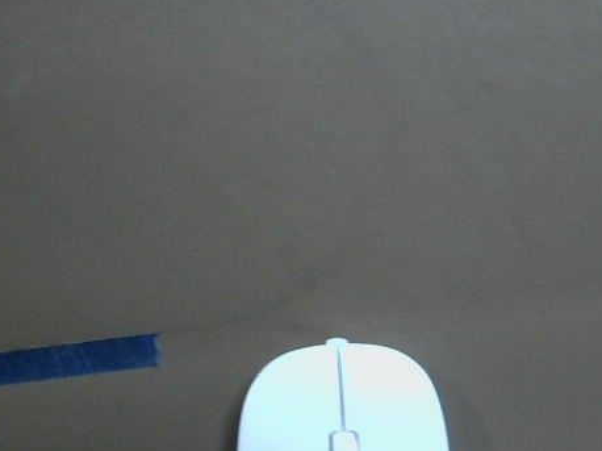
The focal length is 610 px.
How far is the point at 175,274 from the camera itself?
17.3 cm

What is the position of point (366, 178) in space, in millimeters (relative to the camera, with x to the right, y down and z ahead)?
(18, -13, 168)

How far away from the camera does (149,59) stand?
0.161 metres

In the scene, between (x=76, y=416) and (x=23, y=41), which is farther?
(x=76, y=416)

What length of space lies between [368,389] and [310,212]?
1.95 inches

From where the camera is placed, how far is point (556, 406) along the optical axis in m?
0.183

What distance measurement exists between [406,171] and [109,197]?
82mm

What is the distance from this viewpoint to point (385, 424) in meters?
0.158

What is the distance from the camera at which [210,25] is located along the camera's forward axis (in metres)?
0.160

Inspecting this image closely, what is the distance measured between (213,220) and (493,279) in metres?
0.081

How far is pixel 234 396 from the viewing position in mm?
180

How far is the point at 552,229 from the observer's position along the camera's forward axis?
0.172 m

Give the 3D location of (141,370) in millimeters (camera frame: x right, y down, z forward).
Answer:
(-45, 41, 178)

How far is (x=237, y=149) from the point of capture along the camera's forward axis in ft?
0.545

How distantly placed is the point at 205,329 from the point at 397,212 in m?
0.064

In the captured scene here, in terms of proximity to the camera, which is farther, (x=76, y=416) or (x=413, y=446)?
(x=76, y=416)

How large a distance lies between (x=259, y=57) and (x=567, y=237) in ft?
0.328

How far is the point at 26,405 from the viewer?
18.0 centimetres

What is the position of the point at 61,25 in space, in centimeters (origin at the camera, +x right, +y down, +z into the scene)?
(-6.2, -5.2, 15.9)
